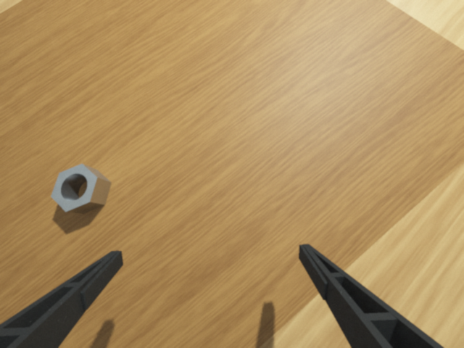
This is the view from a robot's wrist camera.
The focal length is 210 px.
how far is the nut off the gripper line vertically in the hand cam
(in centimeters) up 2
how far is pixel [36, 56] off the gripper line vertically in the hand cam
(in centimeters) up 14
how far is pixel [415, 322] off the gripper line vertically in the hand cam
(in centimeters) down 5
how far is pixel [194, 59] off the gripper line vertically in the hand cam
(in centimeters) up 13
